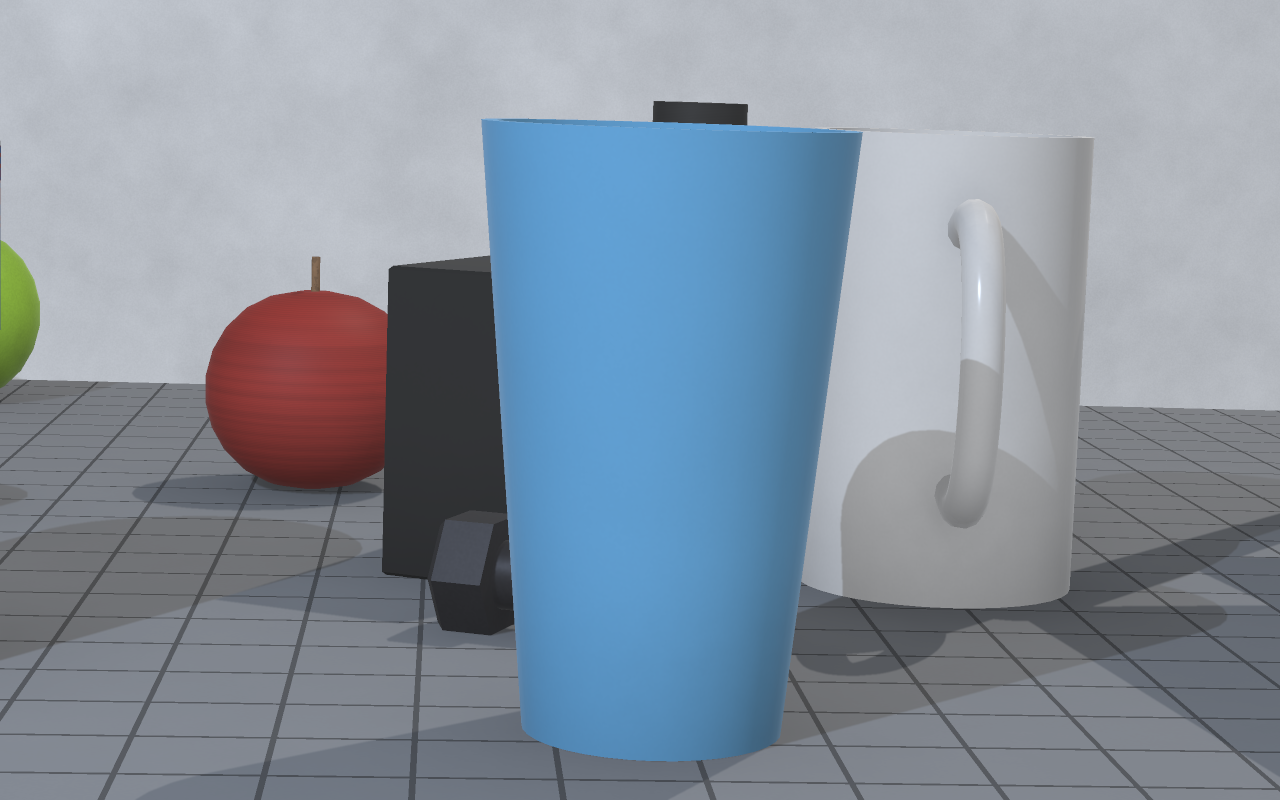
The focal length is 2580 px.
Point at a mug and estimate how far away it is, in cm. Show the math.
Pixel: (907, 372)
Edges: (938, 607), (954, 131)
Apparent size = √((954 - 938)² + (607 - 131)²) = 476 px
Actual size ≈ 11.3 cm
Depth = focal length × actual size / apparent size = 2580 × 11.3 / 476 = 61.2 cm
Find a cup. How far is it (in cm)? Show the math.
Pixel: (661, 417)
Edges: (651, 760), (672, 123)
Apparent size = √((672 - 651)² + (760 - 123)²) = 637 px
Actual size ≈ 11.6 cm
Depth = focal length × actual size / apparent size = 2580 × 11.6 / 637 = 47.0 cm
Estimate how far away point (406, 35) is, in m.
1.195
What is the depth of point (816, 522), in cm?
63.6
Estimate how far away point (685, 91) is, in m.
1.208
